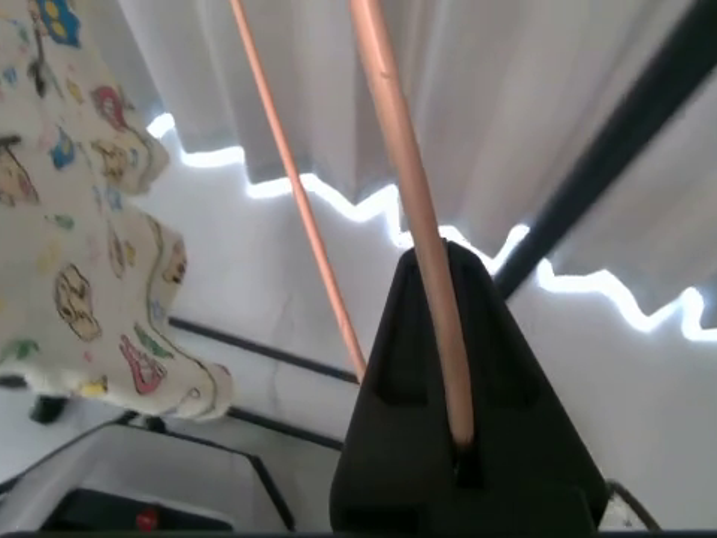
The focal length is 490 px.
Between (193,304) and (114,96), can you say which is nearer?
(114,96)

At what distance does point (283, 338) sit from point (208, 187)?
1.426 ft

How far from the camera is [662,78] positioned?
0.567 ft

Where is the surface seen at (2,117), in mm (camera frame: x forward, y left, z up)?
(297, 209, 89)

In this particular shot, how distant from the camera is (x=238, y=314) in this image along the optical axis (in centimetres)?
116.6

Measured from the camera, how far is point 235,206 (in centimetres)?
124.1

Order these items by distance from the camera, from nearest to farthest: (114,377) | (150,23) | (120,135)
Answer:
(114,377)
(120,135)
(150,23)

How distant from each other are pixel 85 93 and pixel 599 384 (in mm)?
1184

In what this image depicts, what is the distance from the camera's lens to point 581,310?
3.946 feet

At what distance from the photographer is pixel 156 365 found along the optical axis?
39.8 centimetres

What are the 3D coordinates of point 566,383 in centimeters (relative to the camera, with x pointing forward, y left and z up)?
(115.3, -51.4, -28.3)

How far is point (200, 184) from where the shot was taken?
1257 millimetres

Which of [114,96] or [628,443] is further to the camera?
[628,443]

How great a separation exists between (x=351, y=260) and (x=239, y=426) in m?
0.46

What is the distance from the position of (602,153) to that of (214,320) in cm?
105.8

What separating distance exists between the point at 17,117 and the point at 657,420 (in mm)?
1320

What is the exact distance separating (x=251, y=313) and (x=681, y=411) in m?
1.08

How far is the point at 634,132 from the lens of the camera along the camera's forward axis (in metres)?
0.20

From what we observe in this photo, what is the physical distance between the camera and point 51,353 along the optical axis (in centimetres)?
28.4

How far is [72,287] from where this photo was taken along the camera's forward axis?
0.33 metres

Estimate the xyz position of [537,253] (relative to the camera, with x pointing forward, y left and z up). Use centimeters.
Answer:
(32.6, -12.4, 1.1)

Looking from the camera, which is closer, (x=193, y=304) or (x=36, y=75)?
(x=36, y=75)

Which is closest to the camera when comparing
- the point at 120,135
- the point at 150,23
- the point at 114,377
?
the point at 114,377
